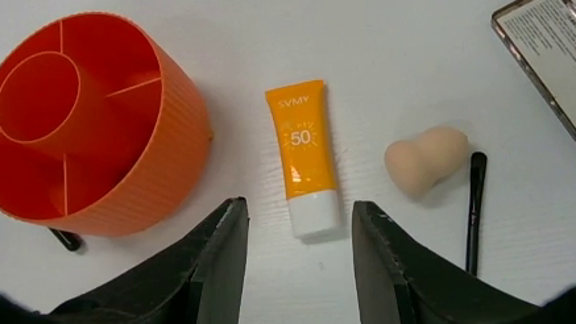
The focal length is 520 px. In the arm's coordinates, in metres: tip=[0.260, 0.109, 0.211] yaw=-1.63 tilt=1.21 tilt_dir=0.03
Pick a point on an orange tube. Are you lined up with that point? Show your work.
Orange tube: pixel (297, 107)
Going straight down, the gripper lands at: (383, 274)
Error right in the image ≈ -0.054 m
Error up in the image ≈ 0.120 m
Image right, in the arm's axes = (cos(yaw), sin(yaw)) = (cos(-1.63), sin(-1.63)) = (-0.059, -0.998)
Image up, in the arm's axes = (-sin(yaw), cos(yaw)) = (0.998, -0.059)
Move = error right · image right + error up · image up = -0.054 · (-0.059, -0.998) + 0.120 · (0.998, -0.059) = (0.123, 0.047) m
New position = tip + move = (0.260, 0.109) + (0.123, 0.047) = (0.383, 0.156) m
Distance to move = √(0.123² + 0.047²) = 0.132 m
Lined up (within 0.02 m)? 0.132 ≥ 0.02, so no
